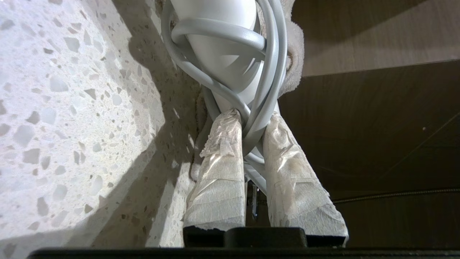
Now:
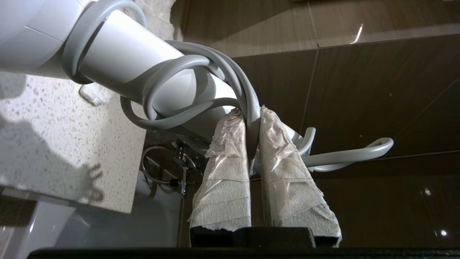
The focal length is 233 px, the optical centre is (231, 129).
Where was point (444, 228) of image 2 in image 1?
out of view
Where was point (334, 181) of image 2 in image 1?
[428, 197]
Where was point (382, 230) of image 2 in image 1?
out of view
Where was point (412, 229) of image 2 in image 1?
out of view
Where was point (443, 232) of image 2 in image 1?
out of view
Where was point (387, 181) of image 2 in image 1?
out of view
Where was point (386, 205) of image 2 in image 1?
out of view
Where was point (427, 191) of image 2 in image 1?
out of view
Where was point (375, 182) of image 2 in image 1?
out of view
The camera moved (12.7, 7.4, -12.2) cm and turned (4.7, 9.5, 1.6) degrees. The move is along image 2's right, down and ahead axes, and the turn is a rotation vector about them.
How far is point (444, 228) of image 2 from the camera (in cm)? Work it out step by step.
Match in image 1: out of view, so can't triangulate
Estimated depth ≈ 92.4 cm
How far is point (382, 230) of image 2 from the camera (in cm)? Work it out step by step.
Match in image 1: out of view, so can't triangulate
Estimated depth ≈ 97.5 cm
